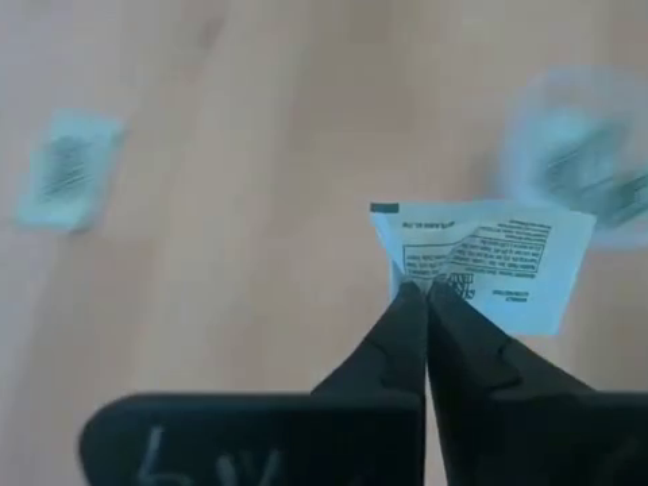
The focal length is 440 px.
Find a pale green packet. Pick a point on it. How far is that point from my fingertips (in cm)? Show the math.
Where the fingertips would meet: at (416, 316), depth ≈ 10.9 cm
Pale green packet: at (73, 157), depth ≈ 21.5 cm
Forward = object depth - fingertip depth = 21.5 - 10.9 = 10.6 cm
Right of the fingertips ≈ -15.8 cm
Down from the fingertips ≈ -6.0 cm
Total distance = √(forward² + right² + down²) = √(10.6² + (-15.8)² + (-6.0)²) = 19.9 cm
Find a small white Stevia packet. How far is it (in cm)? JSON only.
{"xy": [439, 230], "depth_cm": 10.7}
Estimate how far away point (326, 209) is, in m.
0.234
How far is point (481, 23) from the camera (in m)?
0.273
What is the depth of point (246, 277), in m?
0.220
